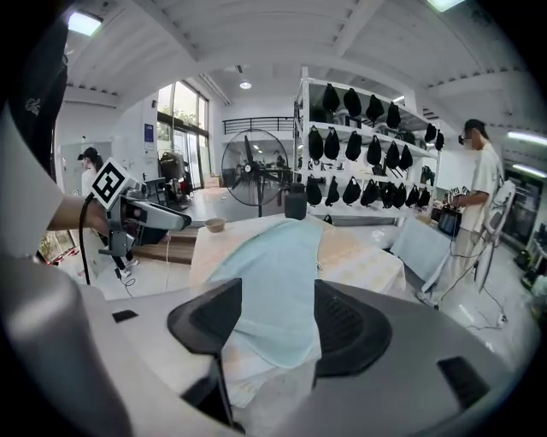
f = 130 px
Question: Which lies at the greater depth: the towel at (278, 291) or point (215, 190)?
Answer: Point (215, 190) is further.

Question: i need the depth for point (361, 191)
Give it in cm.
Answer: Looks like 105.9 centimetres.

